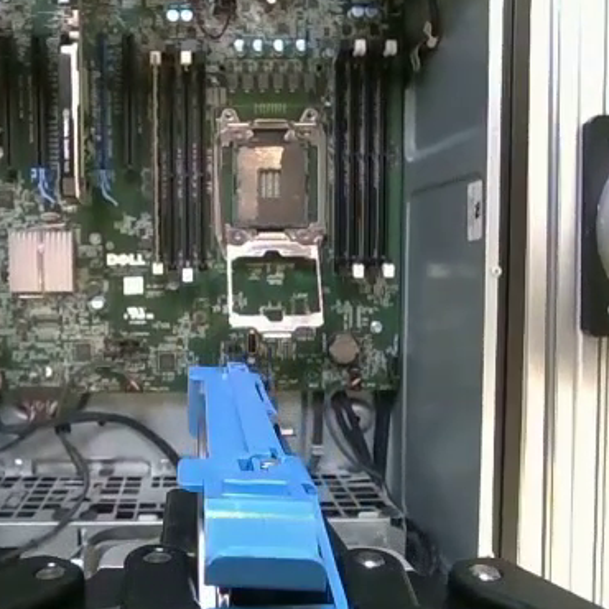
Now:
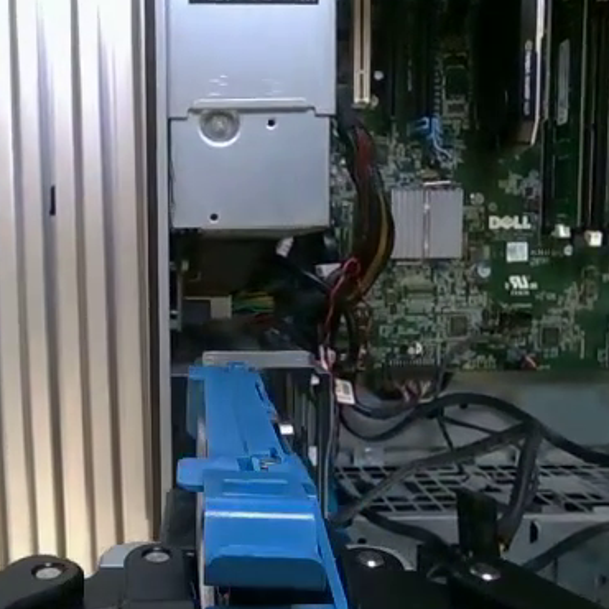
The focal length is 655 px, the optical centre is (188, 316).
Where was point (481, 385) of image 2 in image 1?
[115, 405]
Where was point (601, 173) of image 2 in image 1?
[203, 215]
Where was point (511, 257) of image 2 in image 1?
[127, 290]
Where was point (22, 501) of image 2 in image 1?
out of view
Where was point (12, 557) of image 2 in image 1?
out of view
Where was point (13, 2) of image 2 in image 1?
out of view
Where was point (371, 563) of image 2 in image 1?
on the gripper
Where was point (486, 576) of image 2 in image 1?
on the gripper
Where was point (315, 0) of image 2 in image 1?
out of view
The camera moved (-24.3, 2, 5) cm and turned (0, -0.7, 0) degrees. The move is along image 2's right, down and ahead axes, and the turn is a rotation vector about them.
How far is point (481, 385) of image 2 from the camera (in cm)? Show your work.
Match in image 1: (115, 405)
Lens distortion: small
With the camera's turn undone = (115, 405) rotated by (0, 0.7, 0) degrees = (123, 405)
Parallax in x = 123 − 481 = -358 px
Pixels from centre = 123 − 188 = -65 px
Depth = (focal length × move right − pixels from centre × move ahead) / parallax = (655 × (-24.3) − (-65) × 5) / (-358) = (-15916.5 − (-325)) / (-358) = -15591.5 / (-358) = 43.6 cm
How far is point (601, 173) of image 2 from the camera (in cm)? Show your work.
Match in image 1: (203, 215)
Lens distortion: small
With the camera's turn undone = (203, 215) rotated by (0, 0.7, 0) degrees = (211, 215)
Parallax in x = 211 − 601 = -390 px
Pixels from centre = 211 − 188 = 23 px
Depth = (focal length × move right − pixels from centre × move ahead) / parallax = (655 × (-24.3) − 23 × 5) / (-390) = (-15916.5 − 115) / (-390) = -16031.5 / (-390) = 41.1 cm
